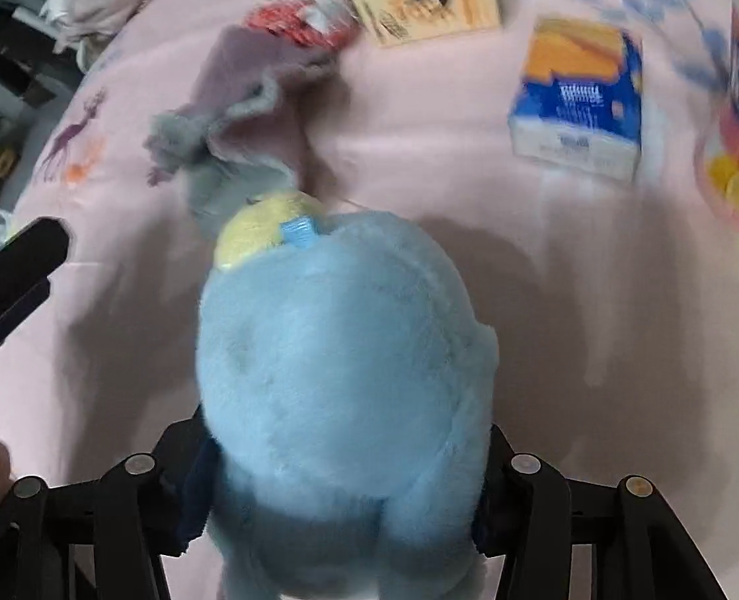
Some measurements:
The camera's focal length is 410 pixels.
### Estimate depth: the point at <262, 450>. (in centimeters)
About 7.8 centimeters.

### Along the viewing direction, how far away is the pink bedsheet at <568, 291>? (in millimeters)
130 millimeters or so.

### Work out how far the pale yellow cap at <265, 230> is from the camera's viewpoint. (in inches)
I'd estimate 3.6 inches.

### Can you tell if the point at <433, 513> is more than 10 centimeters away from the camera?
No

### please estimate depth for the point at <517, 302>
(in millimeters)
That's 135 millimeters.

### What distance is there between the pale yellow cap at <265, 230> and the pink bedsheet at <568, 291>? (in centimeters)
It's about 10.2 centimeters.

